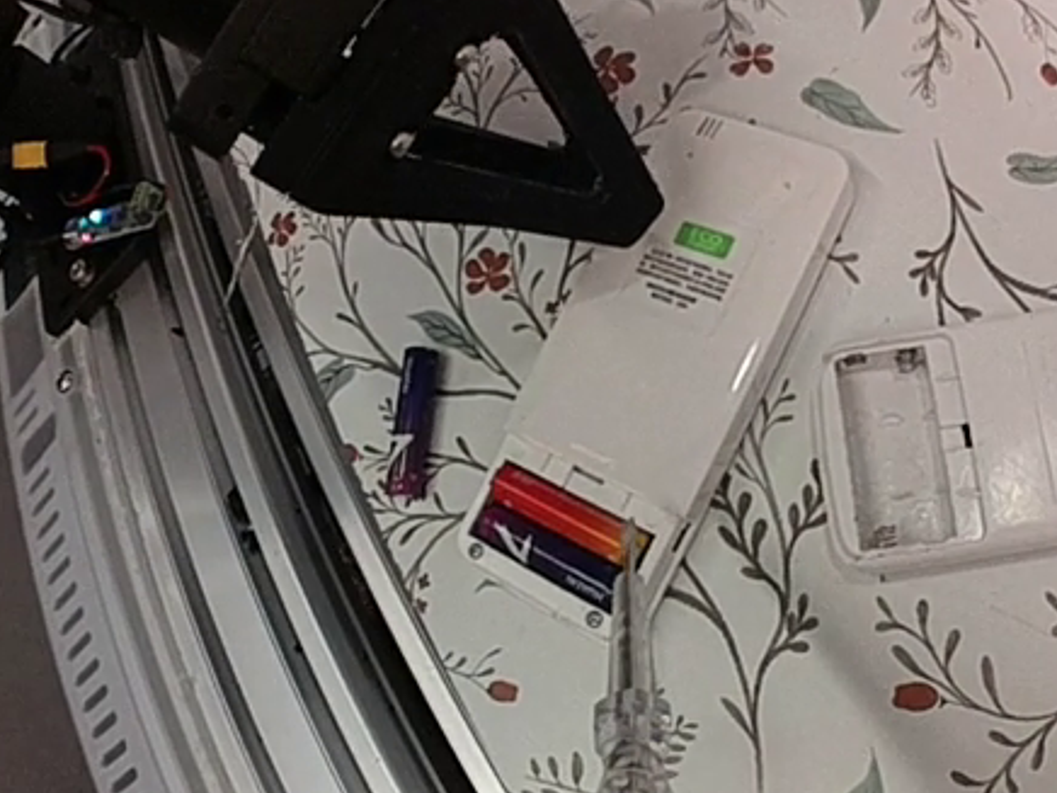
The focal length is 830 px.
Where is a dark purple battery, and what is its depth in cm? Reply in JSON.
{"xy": [423, 362], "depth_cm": 23.2}
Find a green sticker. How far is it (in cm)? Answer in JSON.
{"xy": [699, 238], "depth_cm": 20.3}
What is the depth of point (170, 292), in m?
0.29
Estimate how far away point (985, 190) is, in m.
0.20
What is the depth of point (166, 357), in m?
0.28
